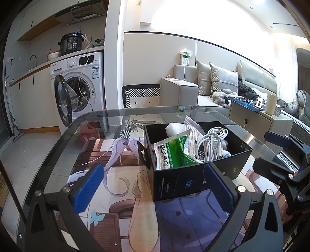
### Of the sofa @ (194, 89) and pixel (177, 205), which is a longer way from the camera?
It's the sofa @ (194, 89).

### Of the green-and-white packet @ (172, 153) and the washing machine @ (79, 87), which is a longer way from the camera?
It's the washing machine.

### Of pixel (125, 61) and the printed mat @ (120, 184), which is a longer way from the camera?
It's pixel (125, 61).

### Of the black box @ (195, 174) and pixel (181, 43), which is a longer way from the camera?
It's pixel (181, 43).

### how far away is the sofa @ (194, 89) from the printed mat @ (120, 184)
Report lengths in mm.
Estimated: 916 millimeters.

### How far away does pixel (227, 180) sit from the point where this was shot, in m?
Approximately 0.072 meters.

